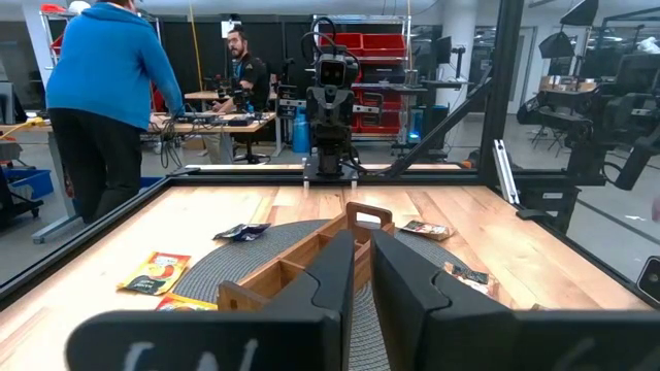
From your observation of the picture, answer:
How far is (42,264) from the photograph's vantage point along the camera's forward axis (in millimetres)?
418

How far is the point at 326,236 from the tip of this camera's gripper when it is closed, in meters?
0.321

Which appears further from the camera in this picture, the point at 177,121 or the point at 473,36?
the point at 473,36

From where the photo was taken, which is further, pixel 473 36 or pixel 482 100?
pixel 473 36

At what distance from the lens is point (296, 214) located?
24.09 inches

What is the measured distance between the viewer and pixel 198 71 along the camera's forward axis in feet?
14.684

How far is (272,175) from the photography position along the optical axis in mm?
789

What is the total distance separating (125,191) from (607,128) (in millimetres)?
2055

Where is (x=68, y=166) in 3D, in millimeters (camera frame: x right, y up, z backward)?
(-1403, 117, -1754)

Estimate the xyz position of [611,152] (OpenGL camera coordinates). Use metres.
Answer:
(0.653, 0.086, -0.775)

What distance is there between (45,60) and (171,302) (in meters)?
5.516

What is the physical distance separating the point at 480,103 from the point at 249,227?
1.790 ft

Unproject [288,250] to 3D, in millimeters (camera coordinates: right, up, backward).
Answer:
(-51, -72, -385)

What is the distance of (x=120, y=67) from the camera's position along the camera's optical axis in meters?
1.597

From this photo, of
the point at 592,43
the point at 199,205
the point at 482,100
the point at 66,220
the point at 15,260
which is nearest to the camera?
the point at 199,205

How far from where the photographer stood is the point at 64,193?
262.7cm

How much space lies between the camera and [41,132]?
2.039 metres

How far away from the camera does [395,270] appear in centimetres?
7.7

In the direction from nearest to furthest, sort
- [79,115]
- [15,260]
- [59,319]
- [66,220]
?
1. [59,319]
2. [79,115]
3. [15,260]
4. [66,220]

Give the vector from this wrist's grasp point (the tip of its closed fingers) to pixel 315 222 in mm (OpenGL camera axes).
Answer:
(-41, -39, -470)

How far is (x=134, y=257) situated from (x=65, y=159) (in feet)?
5.626

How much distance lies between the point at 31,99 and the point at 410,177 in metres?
5.496

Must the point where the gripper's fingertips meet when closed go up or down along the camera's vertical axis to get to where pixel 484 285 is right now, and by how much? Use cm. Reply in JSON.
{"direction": "down", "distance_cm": 9.9}

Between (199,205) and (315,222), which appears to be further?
(199,205)

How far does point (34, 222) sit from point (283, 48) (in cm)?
322.0

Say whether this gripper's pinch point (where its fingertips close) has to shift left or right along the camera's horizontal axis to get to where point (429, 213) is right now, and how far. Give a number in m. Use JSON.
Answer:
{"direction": "right", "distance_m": 0.168}

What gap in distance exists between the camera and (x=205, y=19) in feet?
14.398
